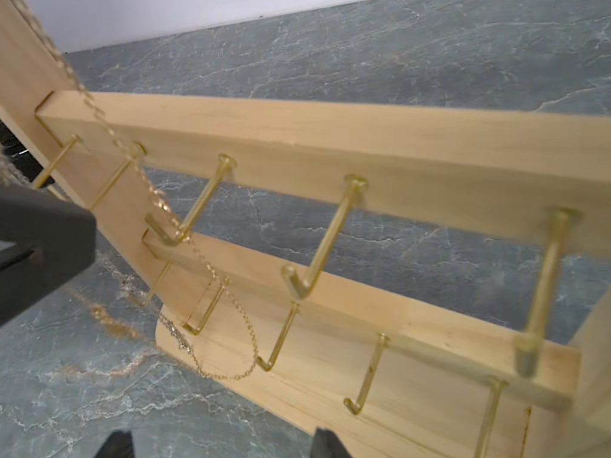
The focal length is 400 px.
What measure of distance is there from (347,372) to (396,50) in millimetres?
304

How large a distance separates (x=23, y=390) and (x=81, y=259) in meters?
0.279

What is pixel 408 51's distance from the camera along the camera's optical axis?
1.359 ft

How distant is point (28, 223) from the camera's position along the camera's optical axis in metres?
0.081

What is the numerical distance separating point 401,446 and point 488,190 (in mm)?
169

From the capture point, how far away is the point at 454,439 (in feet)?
0.707

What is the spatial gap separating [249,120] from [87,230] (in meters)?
0.052

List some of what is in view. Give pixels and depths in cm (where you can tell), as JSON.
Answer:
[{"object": "necklace", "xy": [87, 95]}, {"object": "stand", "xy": [387, 140], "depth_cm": 9.4}]

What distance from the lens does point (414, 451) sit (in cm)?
21.7

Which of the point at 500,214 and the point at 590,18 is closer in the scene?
the point at 500,214

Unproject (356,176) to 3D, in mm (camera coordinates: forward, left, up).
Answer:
(101, -11, 12)

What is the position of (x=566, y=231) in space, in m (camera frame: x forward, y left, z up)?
(0.090, -0.048, 0.000)

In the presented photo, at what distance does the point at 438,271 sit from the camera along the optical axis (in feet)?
0.922

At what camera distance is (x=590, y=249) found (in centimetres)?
9.3

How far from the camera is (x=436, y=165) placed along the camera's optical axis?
0.090m

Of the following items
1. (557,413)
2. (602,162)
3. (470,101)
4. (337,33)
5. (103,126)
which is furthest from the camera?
(337,33)

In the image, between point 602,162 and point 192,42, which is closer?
point 602,162

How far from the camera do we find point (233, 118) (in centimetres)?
11.1
